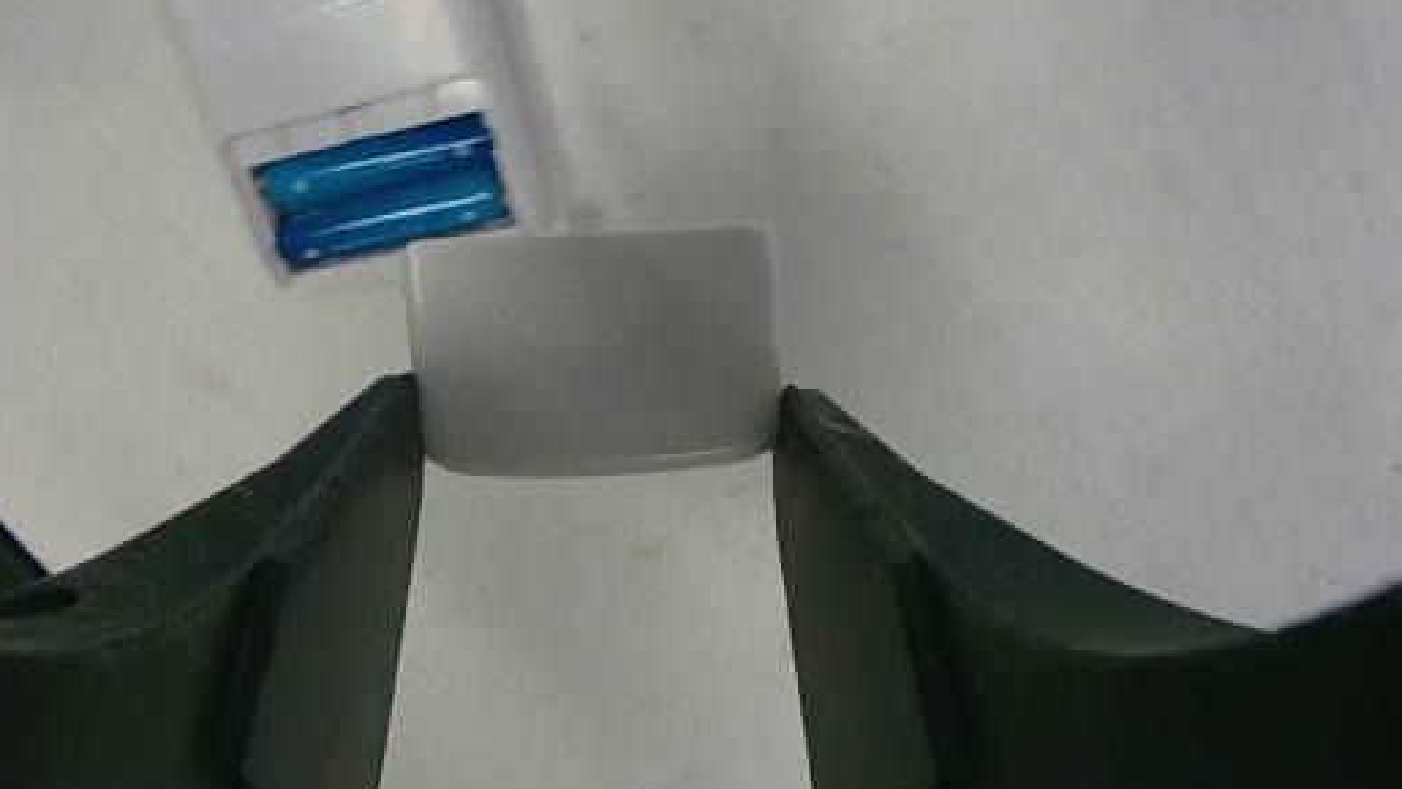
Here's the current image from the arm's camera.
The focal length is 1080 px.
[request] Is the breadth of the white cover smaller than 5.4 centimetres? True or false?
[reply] true
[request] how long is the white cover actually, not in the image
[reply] 4.7 centimetres
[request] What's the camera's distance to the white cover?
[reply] 13.9 centimetres
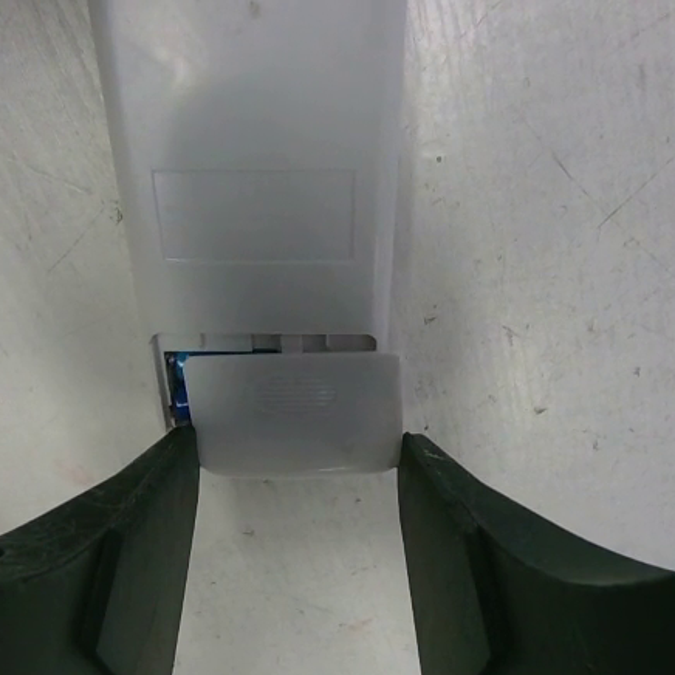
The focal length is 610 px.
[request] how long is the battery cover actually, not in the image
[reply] 4.8 centimetres
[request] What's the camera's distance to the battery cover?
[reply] 13.8 centimetres
